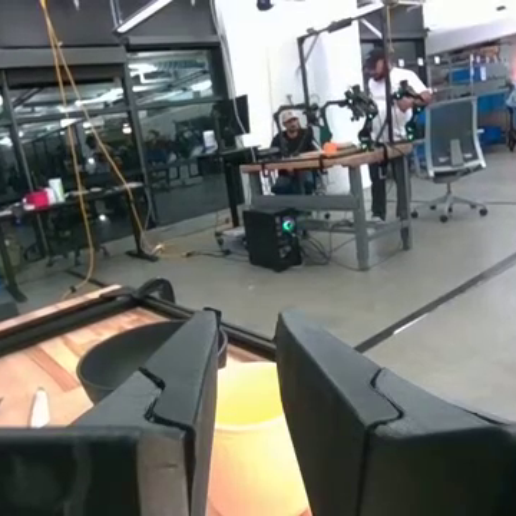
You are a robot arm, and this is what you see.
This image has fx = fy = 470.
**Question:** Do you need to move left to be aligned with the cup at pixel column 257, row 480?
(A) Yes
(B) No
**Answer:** (B) No

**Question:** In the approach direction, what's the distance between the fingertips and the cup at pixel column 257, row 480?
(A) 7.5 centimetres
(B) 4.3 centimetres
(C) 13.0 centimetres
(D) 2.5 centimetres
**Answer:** (C) 13.0 centimetres

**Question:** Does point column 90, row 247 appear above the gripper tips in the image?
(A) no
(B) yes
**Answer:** (B) yes

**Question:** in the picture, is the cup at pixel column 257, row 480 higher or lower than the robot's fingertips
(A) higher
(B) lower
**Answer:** (B) lower

